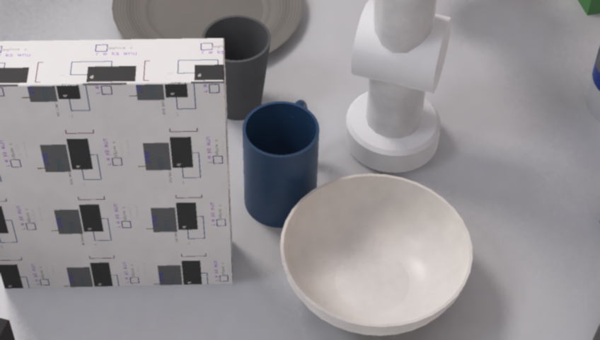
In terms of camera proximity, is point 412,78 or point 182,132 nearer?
point 182,132

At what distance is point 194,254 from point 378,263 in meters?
0.19

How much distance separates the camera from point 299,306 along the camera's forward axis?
1.18 meters

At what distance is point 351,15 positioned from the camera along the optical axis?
1461 millimetres

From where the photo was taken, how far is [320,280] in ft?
3.90

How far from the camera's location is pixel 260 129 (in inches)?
48.28

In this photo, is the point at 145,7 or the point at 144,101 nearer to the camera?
the point at 144,101

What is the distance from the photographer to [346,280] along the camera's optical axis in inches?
46.97

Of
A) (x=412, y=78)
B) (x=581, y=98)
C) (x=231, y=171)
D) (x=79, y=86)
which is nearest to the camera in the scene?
(x=79, y=86)

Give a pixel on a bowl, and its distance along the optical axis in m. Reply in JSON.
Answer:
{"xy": [376, 253], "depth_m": 1.216}

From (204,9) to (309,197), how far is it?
369 millimetres

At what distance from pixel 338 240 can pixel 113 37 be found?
0.41m

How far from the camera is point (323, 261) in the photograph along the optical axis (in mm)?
1204

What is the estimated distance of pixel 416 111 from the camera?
126.0cm

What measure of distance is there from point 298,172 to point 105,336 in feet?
0.81

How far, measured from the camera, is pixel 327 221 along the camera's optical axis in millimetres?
1215

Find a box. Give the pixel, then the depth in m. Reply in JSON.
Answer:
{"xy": [114, 163], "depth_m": 1.051}

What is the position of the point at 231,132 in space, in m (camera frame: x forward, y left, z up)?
(1.329, 0.077, 0.042)

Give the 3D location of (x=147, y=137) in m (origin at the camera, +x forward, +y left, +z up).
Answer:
(1.027, 0.131, 0.028)
